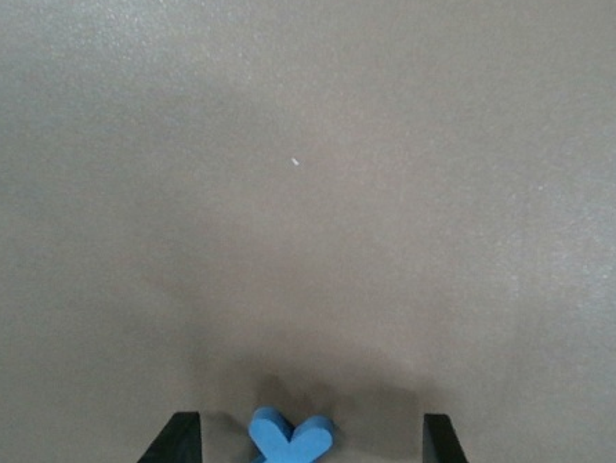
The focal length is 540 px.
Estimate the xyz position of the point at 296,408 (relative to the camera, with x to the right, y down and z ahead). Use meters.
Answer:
(-0.003, 0.053, 0.158)

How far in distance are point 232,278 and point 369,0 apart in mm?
87

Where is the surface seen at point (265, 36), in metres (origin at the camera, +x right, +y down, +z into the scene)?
(-0.011, -0.054, 0.152)

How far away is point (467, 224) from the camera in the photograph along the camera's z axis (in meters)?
0.151

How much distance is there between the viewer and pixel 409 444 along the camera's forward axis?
0.157 metres

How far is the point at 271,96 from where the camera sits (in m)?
0.153

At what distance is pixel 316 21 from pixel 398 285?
0.077 meters

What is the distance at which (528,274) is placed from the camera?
15.0cm

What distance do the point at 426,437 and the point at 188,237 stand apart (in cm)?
8.8

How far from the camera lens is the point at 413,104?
0.491 ft

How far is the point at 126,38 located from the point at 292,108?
0.165 feet

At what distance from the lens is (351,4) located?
0.149 metres

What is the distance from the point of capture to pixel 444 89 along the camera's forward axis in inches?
5.85

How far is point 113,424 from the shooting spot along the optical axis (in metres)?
0.164

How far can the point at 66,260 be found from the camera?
0.161 m

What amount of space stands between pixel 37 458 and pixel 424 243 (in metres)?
0.135

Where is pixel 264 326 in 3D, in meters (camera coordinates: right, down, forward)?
(-0.013, 0.028, 0.157)

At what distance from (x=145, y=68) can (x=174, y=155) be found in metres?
0.025
